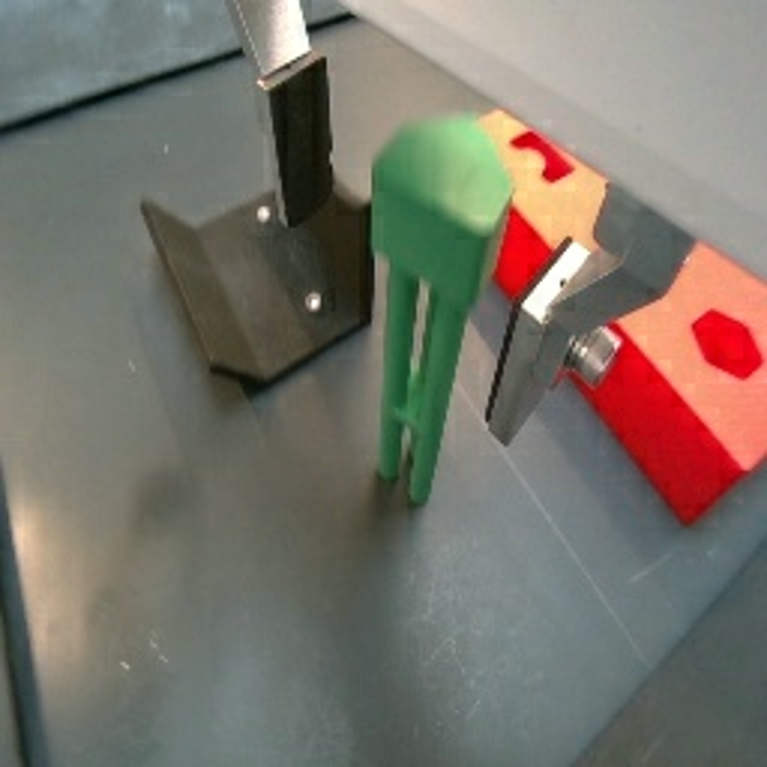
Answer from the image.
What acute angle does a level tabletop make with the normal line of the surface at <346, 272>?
Approximately 1°.
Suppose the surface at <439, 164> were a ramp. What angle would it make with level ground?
Approximately 7°.
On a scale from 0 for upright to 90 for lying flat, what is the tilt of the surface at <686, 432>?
Approximately 0°.
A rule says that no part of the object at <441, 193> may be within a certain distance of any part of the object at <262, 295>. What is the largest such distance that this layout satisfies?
Approximately 2.6 in.
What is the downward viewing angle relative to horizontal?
Approximately 55°.
